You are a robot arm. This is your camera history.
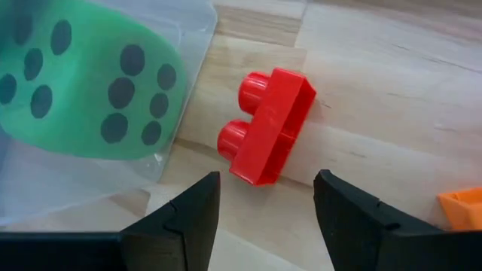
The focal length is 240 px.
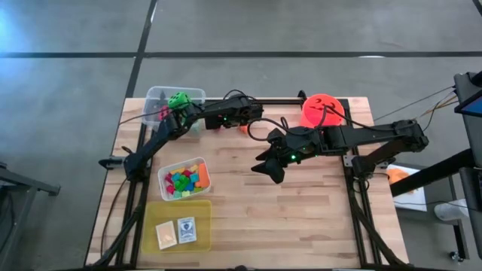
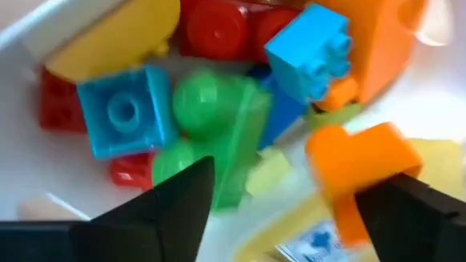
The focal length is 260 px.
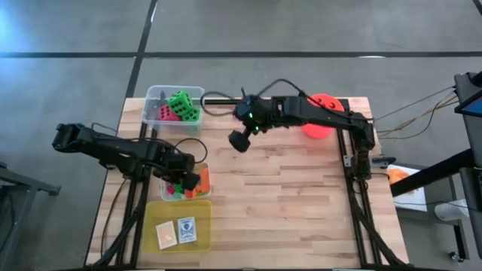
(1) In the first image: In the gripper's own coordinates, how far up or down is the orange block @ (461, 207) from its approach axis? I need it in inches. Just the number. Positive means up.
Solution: -0.4
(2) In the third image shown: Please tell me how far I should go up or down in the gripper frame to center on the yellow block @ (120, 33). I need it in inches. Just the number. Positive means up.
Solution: 2.1
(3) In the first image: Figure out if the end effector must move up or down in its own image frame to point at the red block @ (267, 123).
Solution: up
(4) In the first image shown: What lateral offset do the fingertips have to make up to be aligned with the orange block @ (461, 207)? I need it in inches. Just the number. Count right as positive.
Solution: 3.3
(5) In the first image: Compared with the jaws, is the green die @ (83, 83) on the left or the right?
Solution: left
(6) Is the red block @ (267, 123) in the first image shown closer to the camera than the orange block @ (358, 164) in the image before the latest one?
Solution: No
